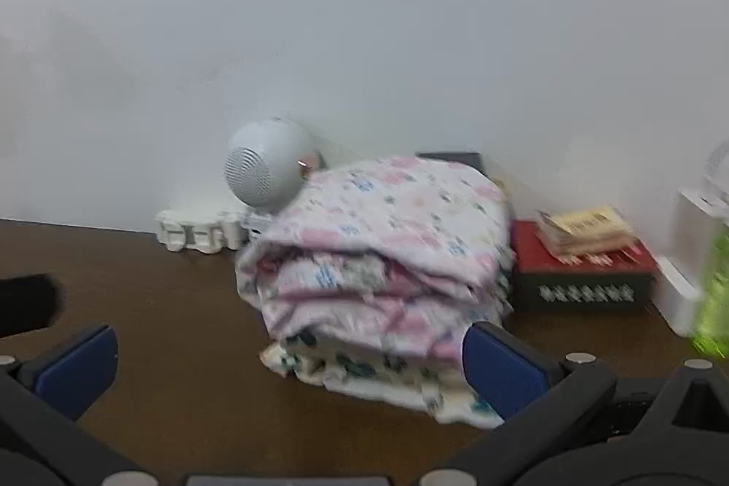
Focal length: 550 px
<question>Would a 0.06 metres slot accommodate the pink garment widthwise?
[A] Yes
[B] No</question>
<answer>[B] No</answer>
